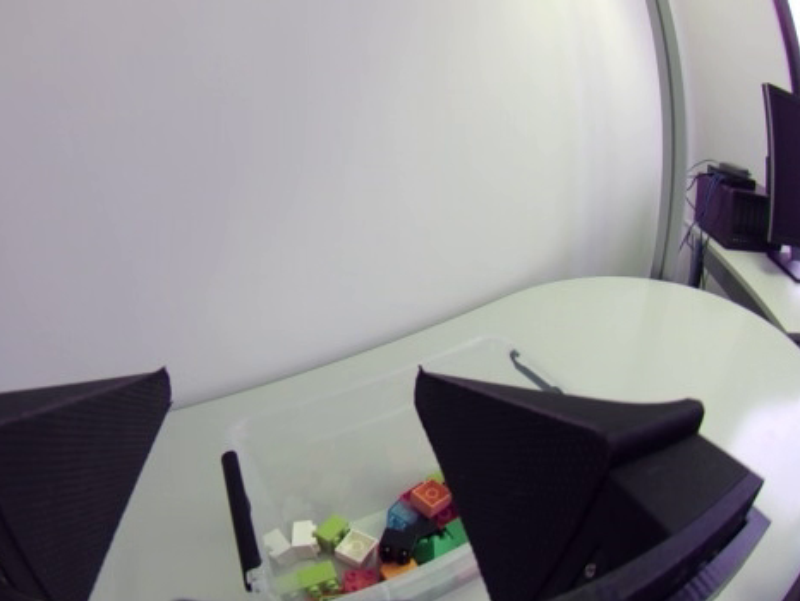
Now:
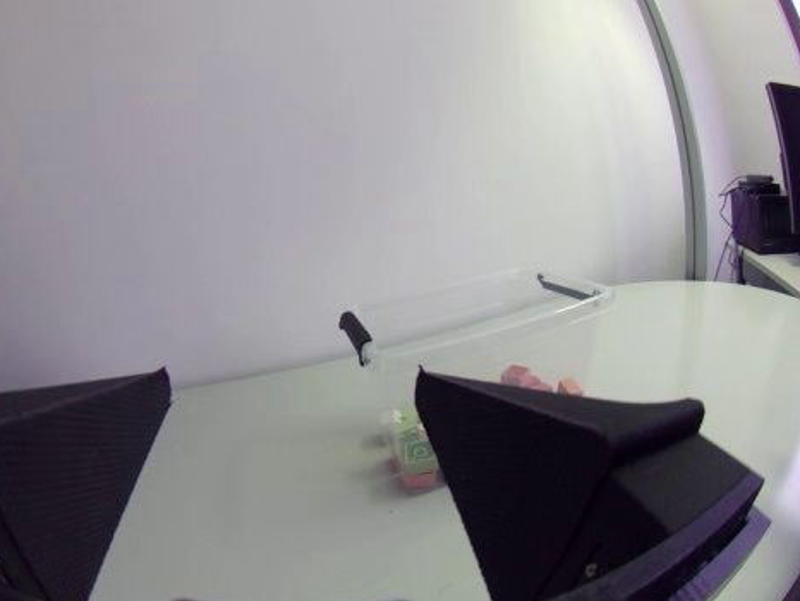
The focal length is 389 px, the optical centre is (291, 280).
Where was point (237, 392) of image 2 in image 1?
hidden
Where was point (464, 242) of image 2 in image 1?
[399, 241]
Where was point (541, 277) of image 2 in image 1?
[516, 356]
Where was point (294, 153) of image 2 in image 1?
[166, 137]
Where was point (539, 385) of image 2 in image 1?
hidden
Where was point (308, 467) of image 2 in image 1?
[210, 588]
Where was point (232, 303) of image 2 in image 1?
[105, 339]
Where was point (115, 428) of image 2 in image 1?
on the gripper
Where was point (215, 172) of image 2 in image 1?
[62, 174]
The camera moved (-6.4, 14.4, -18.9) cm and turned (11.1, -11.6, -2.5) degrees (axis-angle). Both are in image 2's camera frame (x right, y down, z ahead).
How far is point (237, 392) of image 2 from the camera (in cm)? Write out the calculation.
Match in image 1: hidden, so can't triangulate
Estimated depth ≈ 70.3 cm
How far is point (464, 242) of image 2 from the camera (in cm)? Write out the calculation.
Match in image 1: (399, 241)
Lens distortion: too large to triangulate
Estimated depth ≈ 77.7 cm
